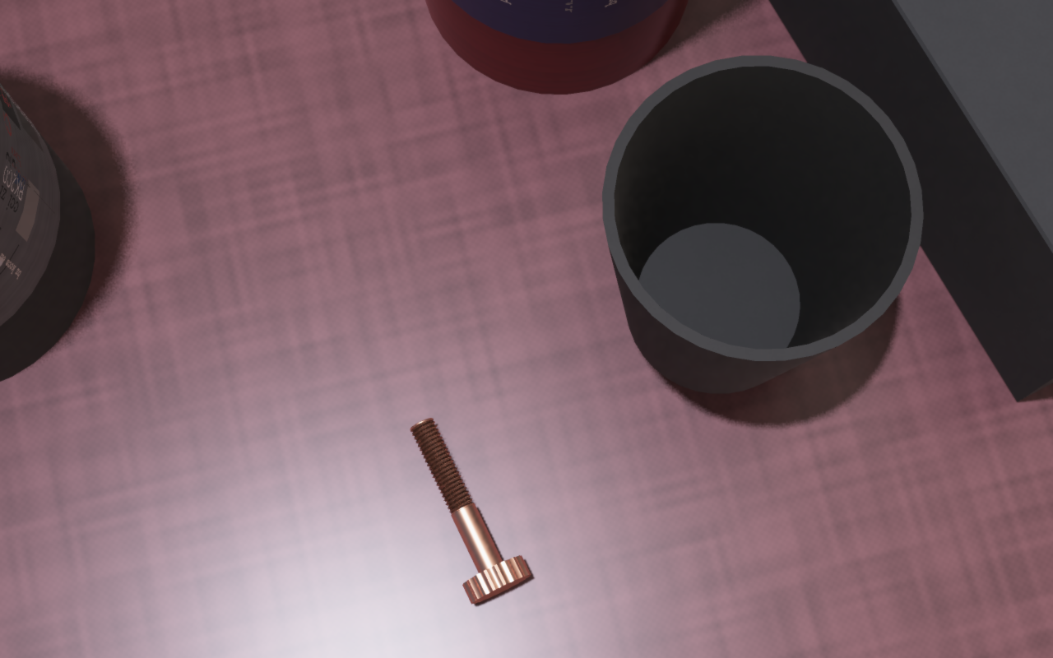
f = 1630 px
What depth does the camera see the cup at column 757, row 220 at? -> 19.6 in.
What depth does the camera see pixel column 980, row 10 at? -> 17.3 in.
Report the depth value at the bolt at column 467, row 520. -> 18.6 in.
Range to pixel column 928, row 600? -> 19.0 in.
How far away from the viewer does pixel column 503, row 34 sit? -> 19.0 in.
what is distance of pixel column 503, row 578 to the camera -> 18.3 in.
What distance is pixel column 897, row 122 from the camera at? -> 18.8 in.
